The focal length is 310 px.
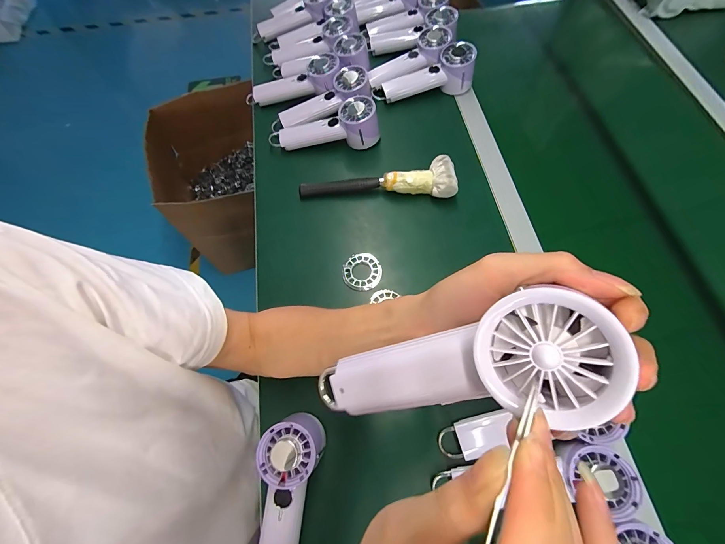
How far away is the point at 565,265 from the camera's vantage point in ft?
0.525

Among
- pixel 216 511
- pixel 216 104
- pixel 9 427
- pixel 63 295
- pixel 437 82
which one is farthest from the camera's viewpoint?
pixel 216 104

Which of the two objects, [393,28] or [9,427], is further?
[393,28]

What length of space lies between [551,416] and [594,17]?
3.913ft

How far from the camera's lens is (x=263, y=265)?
1.596 ft

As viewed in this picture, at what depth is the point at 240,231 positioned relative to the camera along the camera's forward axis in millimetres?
1016

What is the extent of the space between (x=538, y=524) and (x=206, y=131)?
1348 mm

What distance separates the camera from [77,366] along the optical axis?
0.198 m

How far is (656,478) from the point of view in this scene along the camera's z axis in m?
0.696

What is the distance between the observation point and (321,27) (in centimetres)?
66.6

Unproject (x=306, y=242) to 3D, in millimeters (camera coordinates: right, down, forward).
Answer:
(-91, -47, 510)

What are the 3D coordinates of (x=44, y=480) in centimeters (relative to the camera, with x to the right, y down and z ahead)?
(-17.0, 11.1, 16.7)

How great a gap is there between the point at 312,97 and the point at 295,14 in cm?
27.2

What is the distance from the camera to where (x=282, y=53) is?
652 millimetres

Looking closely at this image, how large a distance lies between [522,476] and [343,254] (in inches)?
16.50

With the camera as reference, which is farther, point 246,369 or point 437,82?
point 437,82

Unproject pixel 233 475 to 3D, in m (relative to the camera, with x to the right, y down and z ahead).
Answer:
(-0.143, 0.227, 0.349)

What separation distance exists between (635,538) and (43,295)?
517mm

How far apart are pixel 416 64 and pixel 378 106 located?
0.109m

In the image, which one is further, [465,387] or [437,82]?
[437,82]

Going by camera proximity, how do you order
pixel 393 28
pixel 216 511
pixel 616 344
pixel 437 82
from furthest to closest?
pixel 393 28, pixel 437 82, pixel 216 511, pixel 616 344

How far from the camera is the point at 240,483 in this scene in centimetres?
36.3

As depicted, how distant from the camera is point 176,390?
0.275 meters
